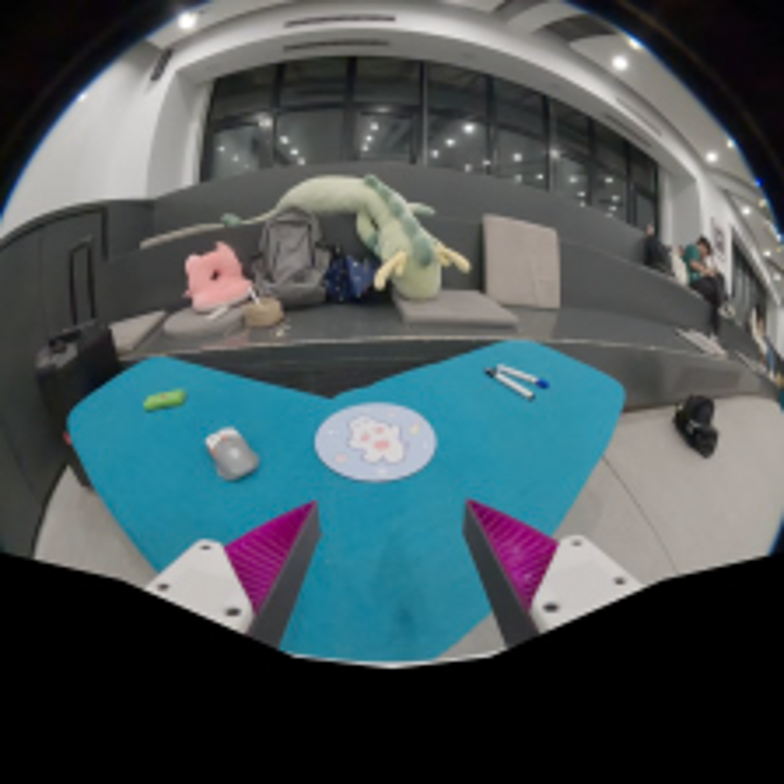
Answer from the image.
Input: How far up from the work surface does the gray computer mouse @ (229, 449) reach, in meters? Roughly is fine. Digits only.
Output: 0.04
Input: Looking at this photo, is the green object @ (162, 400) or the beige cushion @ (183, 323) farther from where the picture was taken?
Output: beige cushion
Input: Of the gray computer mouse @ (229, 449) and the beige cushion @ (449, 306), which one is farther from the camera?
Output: beige cushion
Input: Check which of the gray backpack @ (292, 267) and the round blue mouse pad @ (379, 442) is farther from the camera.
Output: gray backpack
